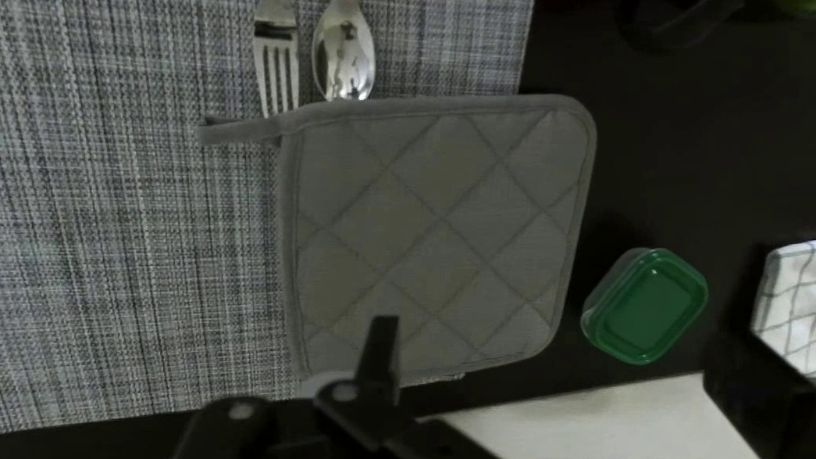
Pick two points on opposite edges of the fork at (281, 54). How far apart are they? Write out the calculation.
Physical size ≈ 2.2 cm
Edge pixels: (254, 56), (297, 53)
Size in the image = √((297 - 254)² + (56 - 53)²) = 43 px
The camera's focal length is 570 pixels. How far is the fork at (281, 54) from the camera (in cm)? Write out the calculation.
Depth = focal length · physical size / size in the image = 570 · 2.2 / 43 = 29.2 cm
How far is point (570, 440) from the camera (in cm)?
47.2
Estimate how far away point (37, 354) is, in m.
0.332
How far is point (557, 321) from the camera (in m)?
0.445
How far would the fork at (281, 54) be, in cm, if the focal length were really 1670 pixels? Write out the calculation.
Depth = focal length · physical size / size in the image = 1670 · 2.2 / 43 = 85.4 cm
